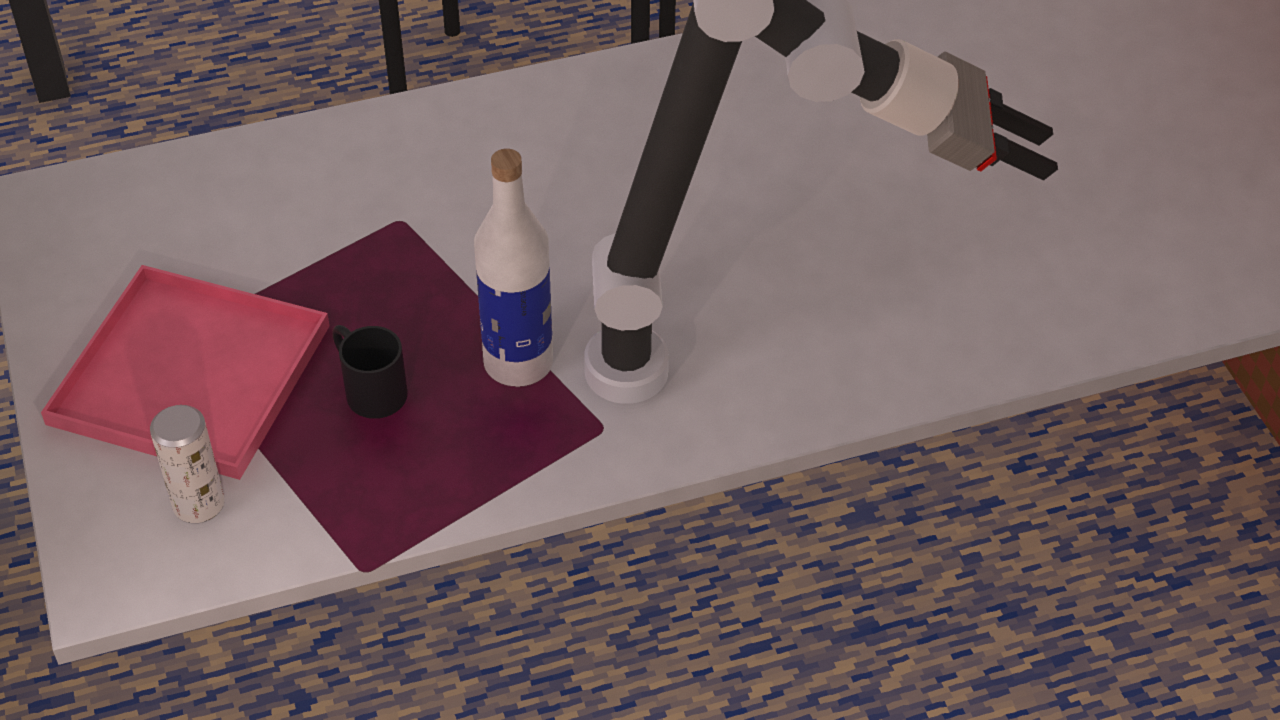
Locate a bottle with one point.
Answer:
(513, 281)

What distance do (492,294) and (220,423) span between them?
32.8 centimetres

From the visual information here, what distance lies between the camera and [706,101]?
1.82 m

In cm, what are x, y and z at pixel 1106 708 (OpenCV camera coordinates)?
(61.5, 45.9, 260.2)

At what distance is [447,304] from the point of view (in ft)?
7.25

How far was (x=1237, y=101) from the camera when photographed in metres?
2.44

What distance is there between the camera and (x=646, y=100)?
2.43 m

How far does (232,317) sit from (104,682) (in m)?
0.69

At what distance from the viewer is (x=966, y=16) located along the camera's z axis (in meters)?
2.54

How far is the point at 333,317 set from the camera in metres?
2.19

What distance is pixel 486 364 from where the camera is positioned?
7.004 ft

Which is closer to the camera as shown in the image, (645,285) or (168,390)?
(645,285)

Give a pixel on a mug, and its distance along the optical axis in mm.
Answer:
[372,370], 2136 mm

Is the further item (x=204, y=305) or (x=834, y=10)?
(x=204, y=305)

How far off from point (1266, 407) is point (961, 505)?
0.49 m

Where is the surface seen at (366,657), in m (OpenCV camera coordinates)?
(-0.366, 0.398, 2.645)

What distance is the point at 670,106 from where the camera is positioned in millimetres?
1831

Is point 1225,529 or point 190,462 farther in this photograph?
point 1225,529

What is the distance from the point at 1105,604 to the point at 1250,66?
2.464 ft
